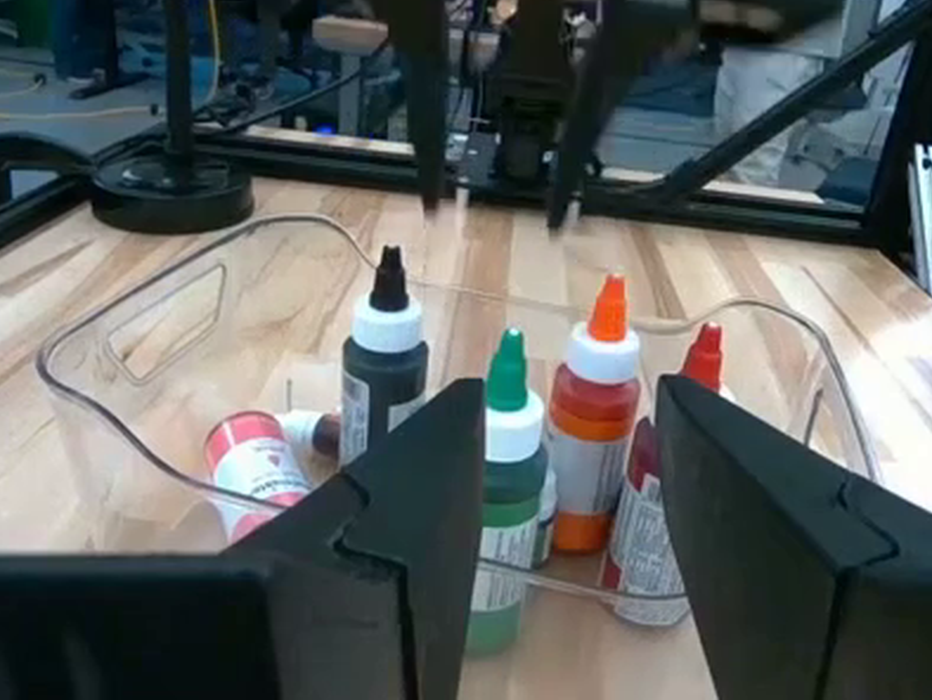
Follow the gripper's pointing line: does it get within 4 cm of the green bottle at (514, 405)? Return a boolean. false
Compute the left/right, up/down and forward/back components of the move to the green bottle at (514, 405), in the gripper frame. 0.8 cm left; 6.6 cm down; 12.3 cm forward
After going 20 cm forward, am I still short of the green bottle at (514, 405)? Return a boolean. false
